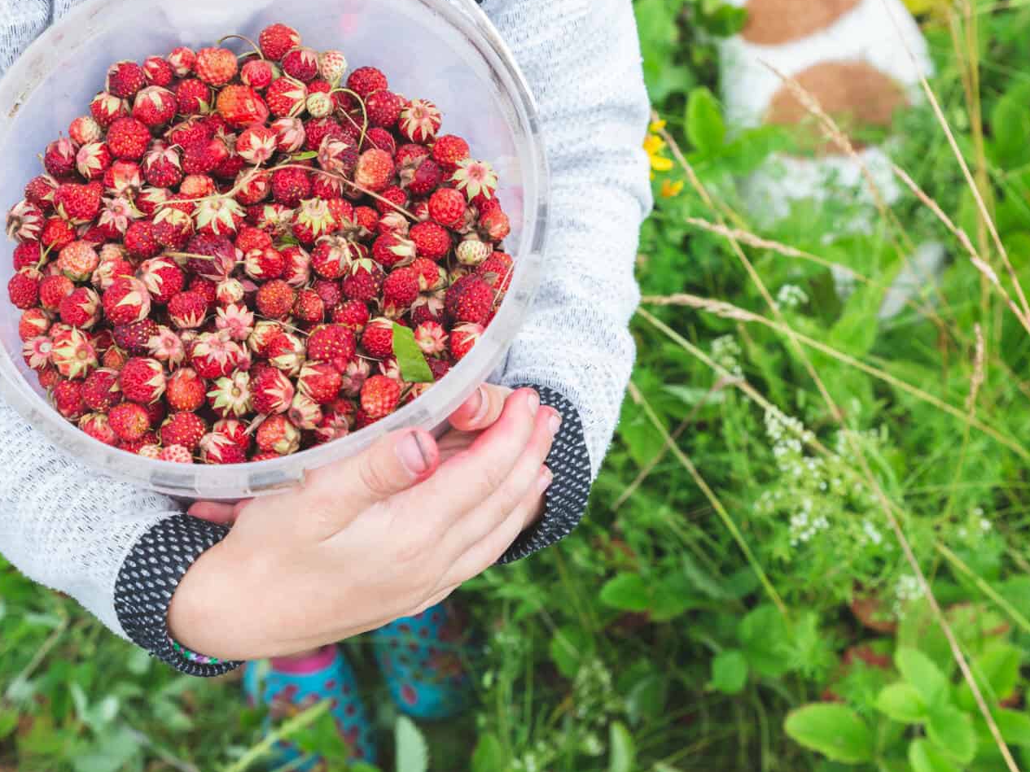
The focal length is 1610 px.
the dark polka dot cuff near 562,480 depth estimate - 51.0 cm
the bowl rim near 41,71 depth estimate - 50.2 cm
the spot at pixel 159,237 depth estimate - 48.0 cm
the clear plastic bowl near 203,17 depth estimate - 51.4 cm
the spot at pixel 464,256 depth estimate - 48.2 cm
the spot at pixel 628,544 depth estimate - 65.2 cm
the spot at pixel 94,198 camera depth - 48.4 cm
